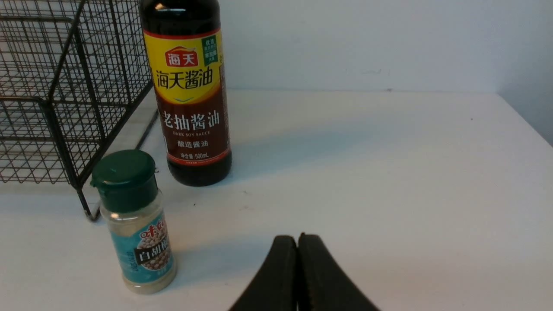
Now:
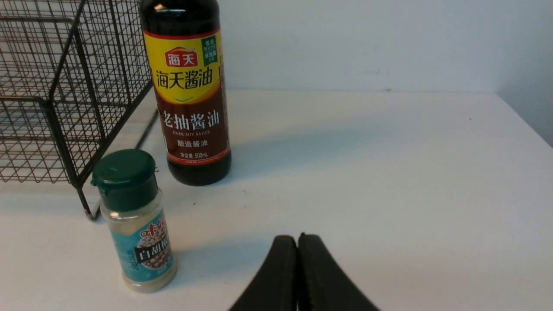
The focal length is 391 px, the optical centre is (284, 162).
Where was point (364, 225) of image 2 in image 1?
[365, 226]
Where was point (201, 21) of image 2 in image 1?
[201, 20]
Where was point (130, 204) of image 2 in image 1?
[130, 205]
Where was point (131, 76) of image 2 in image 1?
[131, 76]
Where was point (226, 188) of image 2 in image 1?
[226, 189]
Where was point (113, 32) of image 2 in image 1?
[113, 32]
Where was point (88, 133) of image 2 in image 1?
[88, 133]
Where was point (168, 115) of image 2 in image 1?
[168, 115]
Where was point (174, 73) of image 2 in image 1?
[174, 73]
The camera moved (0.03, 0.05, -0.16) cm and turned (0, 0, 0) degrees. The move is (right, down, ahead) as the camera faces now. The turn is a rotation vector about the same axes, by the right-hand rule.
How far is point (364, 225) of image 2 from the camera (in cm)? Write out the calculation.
Same point in image 1: (365, 226)
Lens distortion: small
Without the rotation = (365, 226) rotated by (0, 0, 0) degrees = (365, 226)
Shift in x = 365 - 364 = 1 px, too small to triangulate
Depth ≈ 35.4 cm
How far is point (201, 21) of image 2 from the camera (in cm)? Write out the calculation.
Same point in image 1: (201, 20)
Lens distortion: small
Without the rotation = (201, 20) rotated by (0, 0, 0) degrees = (201, 20)
Shift in y = 20 - 21 = -1 px, too small to triangulate
Depth ≈ 30.9 cm
